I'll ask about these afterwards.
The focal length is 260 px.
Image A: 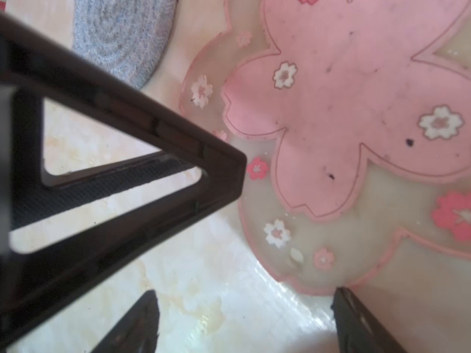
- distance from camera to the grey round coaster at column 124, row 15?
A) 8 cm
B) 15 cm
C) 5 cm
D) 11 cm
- B
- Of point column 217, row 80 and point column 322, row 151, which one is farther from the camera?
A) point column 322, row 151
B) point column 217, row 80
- B
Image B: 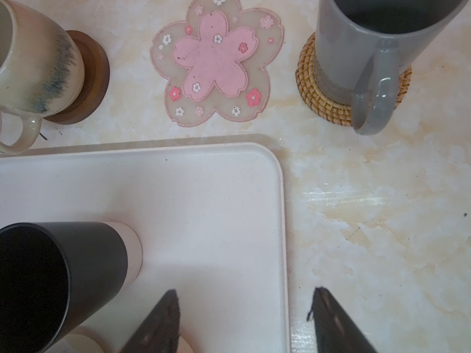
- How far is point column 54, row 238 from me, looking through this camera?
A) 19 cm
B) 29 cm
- A
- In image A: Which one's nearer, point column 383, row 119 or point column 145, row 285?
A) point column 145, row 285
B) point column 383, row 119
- B
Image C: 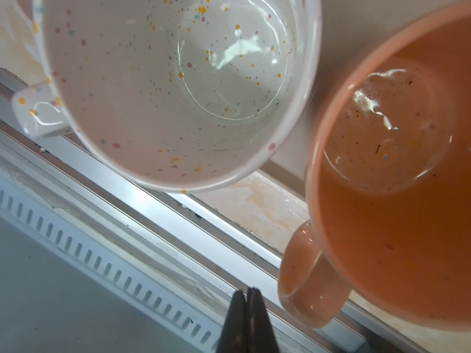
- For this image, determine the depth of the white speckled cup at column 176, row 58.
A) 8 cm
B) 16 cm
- B
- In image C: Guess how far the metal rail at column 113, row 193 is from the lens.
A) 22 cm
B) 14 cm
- A
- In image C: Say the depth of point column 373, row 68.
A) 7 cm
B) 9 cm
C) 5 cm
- A
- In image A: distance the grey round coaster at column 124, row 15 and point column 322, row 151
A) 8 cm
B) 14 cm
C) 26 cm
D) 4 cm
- B
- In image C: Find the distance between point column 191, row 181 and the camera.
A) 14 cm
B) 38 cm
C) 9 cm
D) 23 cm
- C
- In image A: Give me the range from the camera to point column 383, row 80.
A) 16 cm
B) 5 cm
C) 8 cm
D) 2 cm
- C
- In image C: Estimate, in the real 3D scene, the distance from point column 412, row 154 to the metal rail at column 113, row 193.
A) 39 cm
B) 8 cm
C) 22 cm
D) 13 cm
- C
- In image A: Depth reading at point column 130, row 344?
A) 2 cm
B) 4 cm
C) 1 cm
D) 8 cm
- D
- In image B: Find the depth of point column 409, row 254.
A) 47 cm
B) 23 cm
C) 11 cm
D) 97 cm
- B
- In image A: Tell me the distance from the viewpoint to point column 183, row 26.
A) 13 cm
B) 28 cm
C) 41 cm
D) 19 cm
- A
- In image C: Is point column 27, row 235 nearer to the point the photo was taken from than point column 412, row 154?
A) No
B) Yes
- A
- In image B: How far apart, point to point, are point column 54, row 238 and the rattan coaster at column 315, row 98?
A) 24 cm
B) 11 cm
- A
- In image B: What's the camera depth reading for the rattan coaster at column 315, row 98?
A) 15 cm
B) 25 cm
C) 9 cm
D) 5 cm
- B
